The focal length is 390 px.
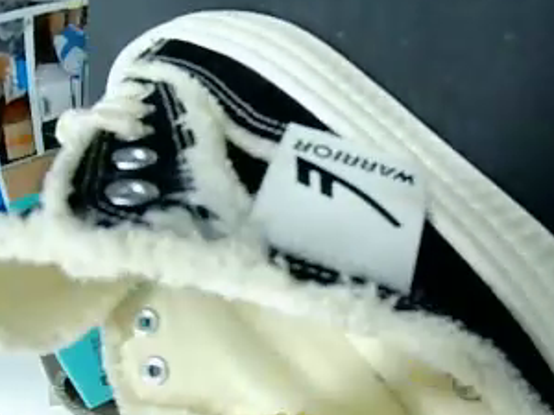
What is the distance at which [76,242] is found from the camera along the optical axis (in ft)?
0.202

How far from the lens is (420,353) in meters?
0.063

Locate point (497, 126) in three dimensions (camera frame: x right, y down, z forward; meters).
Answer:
(0.060, -0.024, 0.093)

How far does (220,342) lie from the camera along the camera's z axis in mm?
127

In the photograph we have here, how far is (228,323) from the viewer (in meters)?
0.131

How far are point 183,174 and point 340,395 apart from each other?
84 millimetres

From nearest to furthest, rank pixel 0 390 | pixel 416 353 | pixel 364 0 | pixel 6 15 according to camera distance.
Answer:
pixel 416 353, pixel 364 0, pixel 6 15, pixel 0 390

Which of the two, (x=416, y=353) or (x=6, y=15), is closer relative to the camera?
(x=416, y=353)

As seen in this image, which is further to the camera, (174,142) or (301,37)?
(301,37)

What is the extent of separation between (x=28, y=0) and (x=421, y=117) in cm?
273.1

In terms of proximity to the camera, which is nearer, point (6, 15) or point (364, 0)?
point (364, 0)

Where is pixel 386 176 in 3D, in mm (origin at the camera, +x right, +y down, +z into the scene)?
(25, -8, 85)

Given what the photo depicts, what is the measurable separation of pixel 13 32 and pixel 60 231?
260.8 cm

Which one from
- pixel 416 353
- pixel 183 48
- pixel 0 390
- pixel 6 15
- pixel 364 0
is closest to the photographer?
pixel 416 353

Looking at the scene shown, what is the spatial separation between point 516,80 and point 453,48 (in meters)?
0.020

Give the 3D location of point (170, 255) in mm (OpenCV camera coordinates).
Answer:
(-17, 8, 61)

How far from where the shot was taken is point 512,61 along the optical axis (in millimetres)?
84

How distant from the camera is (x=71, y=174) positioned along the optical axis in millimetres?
76

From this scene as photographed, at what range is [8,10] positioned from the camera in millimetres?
1735

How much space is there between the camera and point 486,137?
9.7 centimetres

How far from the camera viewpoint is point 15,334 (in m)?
0.096

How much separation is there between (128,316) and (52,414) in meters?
3.777

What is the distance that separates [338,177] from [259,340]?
2.78 inches
